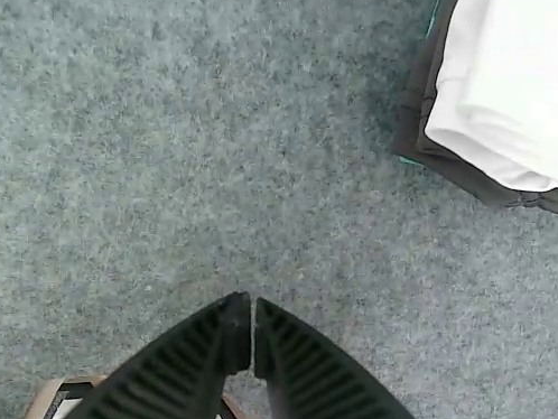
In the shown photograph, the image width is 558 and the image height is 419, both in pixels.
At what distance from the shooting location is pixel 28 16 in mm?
210

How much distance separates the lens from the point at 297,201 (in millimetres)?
233

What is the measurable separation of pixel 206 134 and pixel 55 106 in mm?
63

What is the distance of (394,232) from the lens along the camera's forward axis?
0.24 meters

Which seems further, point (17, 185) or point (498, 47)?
point (17, 185)

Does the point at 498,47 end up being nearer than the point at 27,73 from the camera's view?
Yes

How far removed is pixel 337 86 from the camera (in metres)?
0.23

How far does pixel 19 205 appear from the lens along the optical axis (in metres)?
0.22

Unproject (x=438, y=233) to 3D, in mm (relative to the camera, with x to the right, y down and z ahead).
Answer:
(77, 12, 242)

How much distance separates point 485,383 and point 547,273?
0.07 m

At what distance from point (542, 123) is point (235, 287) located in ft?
0.47

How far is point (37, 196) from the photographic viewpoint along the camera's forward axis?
223 mm

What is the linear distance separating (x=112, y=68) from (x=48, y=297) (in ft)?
0.35

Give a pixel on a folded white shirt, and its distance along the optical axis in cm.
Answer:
[545, 70], 16.6 cm

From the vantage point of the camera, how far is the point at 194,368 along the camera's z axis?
10.3 centimetres

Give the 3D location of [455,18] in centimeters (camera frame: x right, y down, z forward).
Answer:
(6.3, -6.8, 18.3)

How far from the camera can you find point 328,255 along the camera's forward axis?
239 mm

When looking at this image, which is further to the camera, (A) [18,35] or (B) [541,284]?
(B) [541,284]

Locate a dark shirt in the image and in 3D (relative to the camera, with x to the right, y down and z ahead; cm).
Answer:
(421, 126), at (5.4, -3.2, 19.3)
